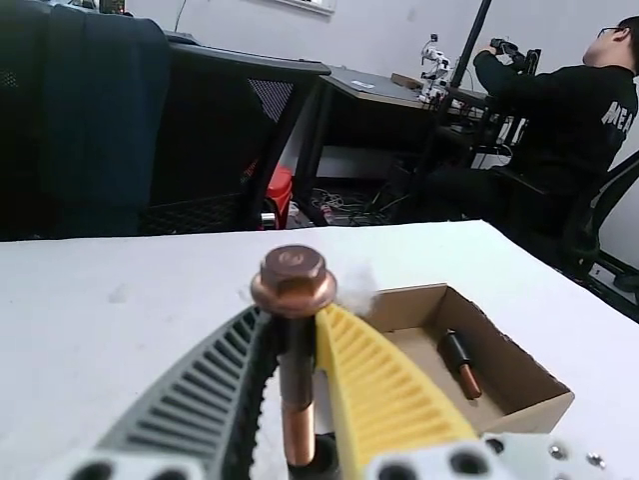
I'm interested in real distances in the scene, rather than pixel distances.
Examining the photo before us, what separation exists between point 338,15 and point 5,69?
80.30 inches

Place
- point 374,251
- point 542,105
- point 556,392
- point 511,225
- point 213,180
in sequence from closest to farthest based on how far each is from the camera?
point 556,392 → point 374,251 → point 213,180 → point 542,105 → point 511,225

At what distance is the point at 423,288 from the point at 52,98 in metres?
0.391

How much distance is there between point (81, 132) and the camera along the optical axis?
17.51 inches

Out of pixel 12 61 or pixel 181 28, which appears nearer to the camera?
pixel 12 61

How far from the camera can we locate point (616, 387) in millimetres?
438

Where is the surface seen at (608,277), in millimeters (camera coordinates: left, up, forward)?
(-1495, -197, 2349)

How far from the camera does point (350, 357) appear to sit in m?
0.105

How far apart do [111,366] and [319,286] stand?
0.272 m

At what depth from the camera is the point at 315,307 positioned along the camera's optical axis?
0.115m

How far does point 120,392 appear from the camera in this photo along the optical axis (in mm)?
310

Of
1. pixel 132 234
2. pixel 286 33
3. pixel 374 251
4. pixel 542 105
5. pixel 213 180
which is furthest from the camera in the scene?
pixel 286 33

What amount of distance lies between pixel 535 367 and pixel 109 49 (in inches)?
18.43

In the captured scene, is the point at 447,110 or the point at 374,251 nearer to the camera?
the point at 374,251

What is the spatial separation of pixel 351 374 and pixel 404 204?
2133mm

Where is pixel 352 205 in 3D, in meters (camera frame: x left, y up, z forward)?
(-0.182, 0.191, 2.527)

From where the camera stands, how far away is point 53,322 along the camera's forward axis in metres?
0.353

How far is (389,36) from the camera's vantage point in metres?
2.375

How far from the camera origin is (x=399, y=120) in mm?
2505

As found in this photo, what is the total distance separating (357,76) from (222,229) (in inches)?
67.96

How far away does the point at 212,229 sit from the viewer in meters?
0.789

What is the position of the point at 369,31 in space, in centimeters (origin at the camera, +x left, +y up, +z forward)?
(-25.2, 106.0, 230.8)

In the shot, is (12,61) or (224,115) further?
(224,115)
